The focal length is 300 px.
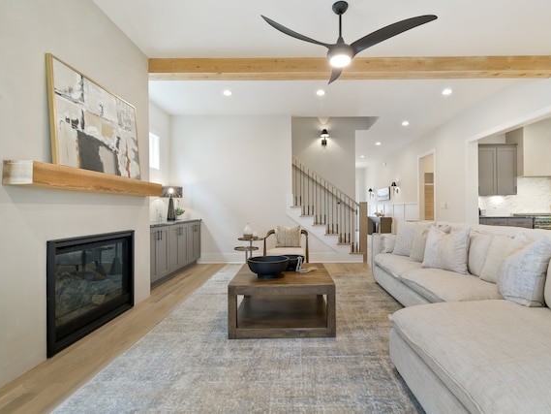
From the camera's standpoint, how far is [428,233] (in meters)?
3.59

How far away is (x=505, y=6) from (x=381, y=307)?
10.7ft

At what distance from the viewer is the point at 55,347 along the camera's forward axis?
7.99 ft

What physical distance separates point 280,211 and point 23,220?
446 cm

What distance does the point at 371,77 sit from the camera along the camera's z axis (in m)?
3.96

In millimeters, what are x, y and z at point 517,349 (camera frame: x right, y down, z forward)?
(1071, 629, 1282)

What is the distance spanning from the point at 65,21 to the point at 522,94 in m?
5.67

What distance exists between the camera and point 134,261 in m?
3.61

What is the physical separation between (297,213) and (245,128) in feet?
6.80

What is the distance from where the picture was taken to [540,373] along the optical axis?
1.09 metres

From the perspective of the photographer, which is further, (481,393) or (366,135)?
(366,135)

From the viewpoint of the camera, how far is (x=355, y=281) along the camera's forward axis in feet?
15.0

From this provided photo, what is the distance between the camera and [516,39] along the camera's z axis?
3.33 metres

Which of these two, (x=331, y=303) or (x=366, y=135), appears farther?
(x=366, y=135)

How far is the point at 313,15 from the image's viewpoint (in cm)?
299

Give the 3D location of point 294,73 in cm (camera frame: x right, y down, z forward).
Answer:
(26, -173, 385)

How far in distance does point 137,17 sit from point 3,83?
161 centimetres

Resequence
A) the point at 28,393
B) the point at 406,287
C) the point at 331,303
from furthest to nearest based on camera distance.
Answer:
the point at 406,287
the point at 331,303
the point at 28,393

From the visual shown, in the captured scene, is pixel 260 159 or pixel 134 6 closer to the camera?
pixel 134 6

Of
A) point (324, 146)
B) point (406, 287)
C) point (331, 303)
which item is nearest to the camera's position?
point (331, 303)

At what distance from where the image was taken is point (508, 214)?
6022 mm

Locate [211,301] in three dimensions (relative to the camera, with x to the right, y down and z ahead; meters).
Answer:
(-0.79, 1.17, 3.74)

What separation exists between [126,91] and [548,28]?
4.69 metres
